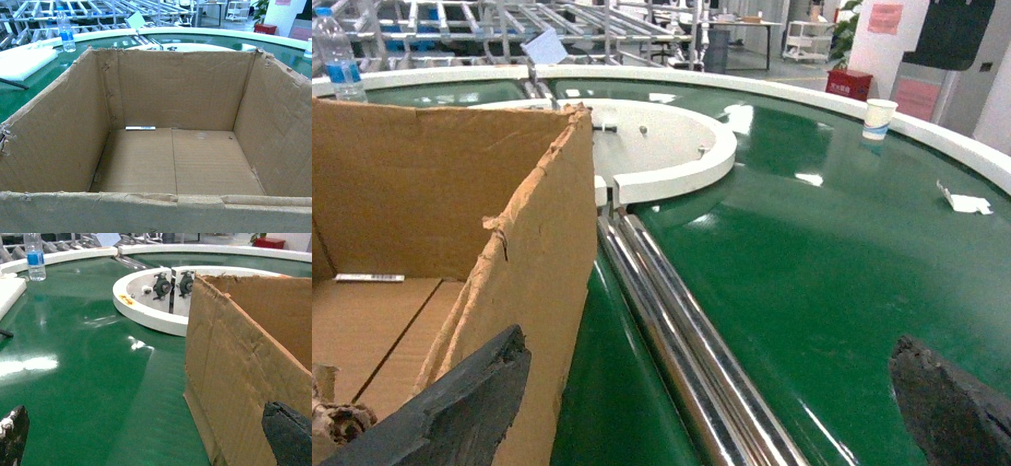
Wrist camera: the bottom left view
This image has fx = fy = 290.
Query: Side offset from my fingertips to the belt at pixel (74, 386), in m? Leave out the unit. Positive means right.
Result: -0.096
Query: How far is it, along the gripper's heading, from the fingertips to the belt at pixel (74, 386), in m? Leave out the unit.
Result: 0.332
